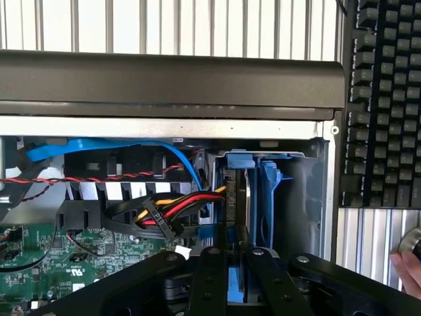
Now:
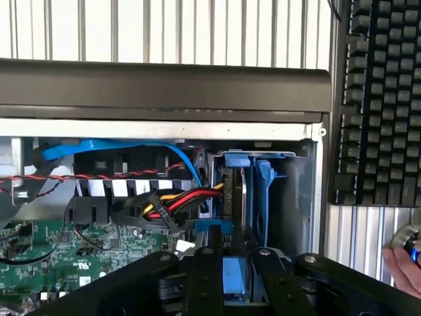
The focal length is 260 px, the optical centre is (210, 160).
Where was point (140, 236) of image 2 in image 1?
[136, 240]
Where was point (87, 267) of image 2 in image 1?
[81, 274]
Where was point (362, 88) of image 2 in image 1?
[370, 85]
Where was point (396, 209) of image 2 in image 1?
[404, 211]
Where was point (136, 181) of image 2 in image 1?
[131, 183]
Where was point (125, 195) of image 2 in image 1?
[120, 198]
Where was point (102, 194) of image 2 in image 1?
[95, 197]
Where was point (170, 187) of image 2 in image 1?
[168, 190]
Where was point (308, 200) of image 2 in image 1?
[317, 204]
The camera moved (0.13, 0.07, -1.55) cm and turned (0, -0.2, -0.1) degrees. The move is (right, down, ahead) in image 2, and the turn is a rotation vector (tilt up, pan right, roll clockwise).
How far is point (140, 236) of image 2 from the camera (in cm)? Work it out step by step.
Match in image 1: (136, 240)
Lens distortion: small
Corrected for the turn = (136, 240) rotated by (0, 0.2, 0.1) degrees = (137, 240)
Parallax in y = 240 - 236 = 4 px, too small to triangulate
Depth by eye: about 30.8 cm
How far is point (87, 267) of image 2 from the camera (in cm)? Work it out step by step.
Match in image 1: (81, 274)
Lens distortion: small
Corrected for the turn = (81, 274) rotated by (0, 0.2, 0.1) degrees = (82, 274)
Parallax in y = 274 - 267 = 7 px, too small to triangulate
Depth by eye: about 31.2 cm
